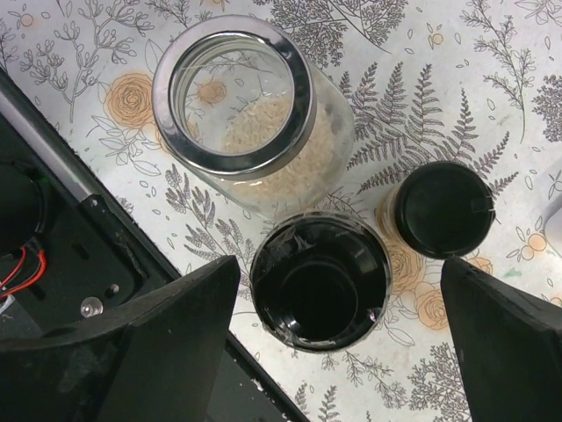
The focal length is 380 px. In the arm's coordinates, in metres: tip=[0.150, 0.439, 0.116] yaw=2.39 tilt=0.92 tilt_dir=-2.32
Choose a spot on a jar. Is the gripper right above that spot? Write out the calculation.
Jar: at (254, 114)
Going straight down, the gripper lands at: (337, 262)
Offset right in the picture ≈ -0.057 m
Offset up in the picture ≈ 0.092 m
Picture right, in the arm's axes = (cos(yaw), sin(yaw)) = (cos(2.39), sin(2.39)) = (-0.731, 0.683)
Picture up, in the arm's axes = (-sin(yaw), cos(yaw)) = (-0.683, -0.731)
Move = offset right × picture right + offset up × picture up = -0.057 × (-0.731, 0.683) + 0.092 × (-0.683, -0.731) = (-0.021, -0.106) m
New position = tip + move = (0.150, 0.439) + (-0.021, -0.106) = (0.129, 0.333) m
Length of the move = √((-0.021)² + (-0.106)²) = 0.108 m
Lined up (within 0.02 m)? 0.108 ≥ 0.02, so no
